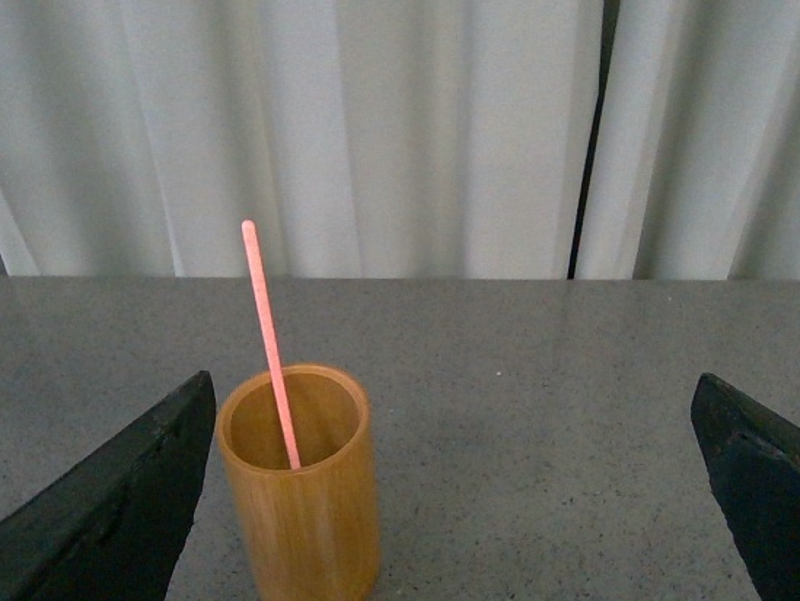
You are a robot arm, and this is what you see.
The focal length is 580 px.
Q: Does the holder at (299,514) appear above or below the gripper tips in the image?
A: below
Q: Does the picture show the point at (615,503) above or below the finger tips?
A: below
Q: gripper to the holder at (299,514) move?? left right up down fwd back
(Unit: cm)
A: left: 5.5, down: 17.7 and forward: 10.4
